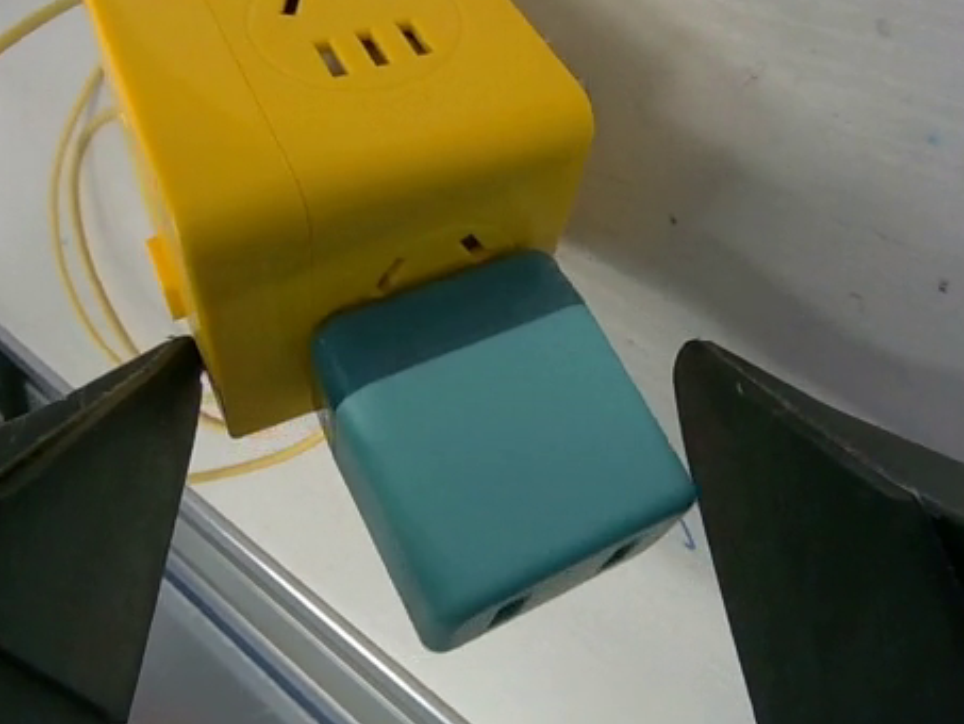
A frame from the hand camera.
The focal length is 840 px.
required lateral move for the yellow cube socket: left
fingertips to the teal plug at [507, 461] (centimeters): 4.2
